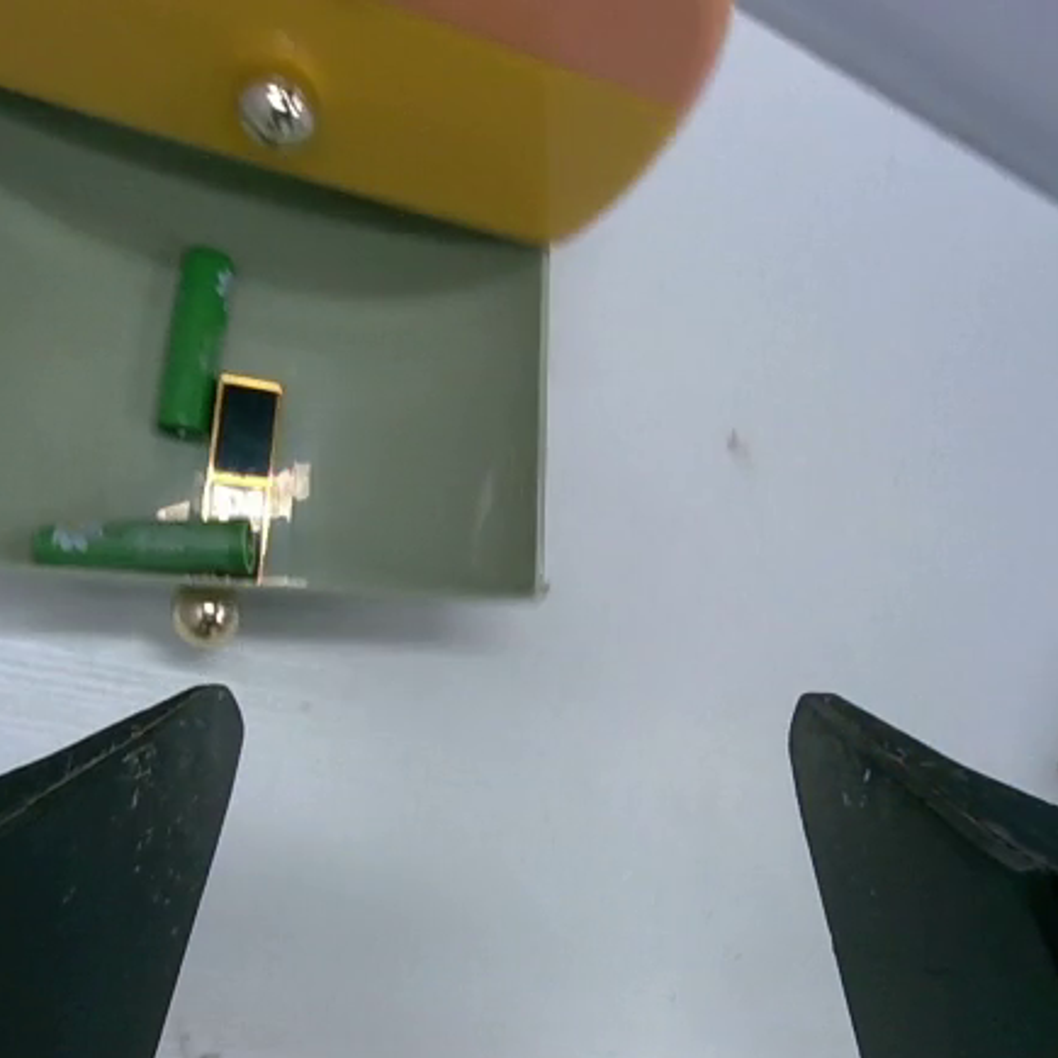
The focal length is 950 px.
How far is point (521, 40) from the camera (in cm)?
25.6
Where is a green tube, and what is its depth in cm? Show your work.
Position in the image: (195, 351)
Endpoints: (180, 436), (211, 249)
Size in the image = √((211 − 180)² + (436 − 249)²) = 190 px
Real size ≈ 7.0 cm
Distance = focal length × real size / size in the image = 950 × 7.0 / 190 = 35.0 cm
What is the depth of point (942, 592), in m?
0.517
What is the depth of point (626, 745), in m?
0.421
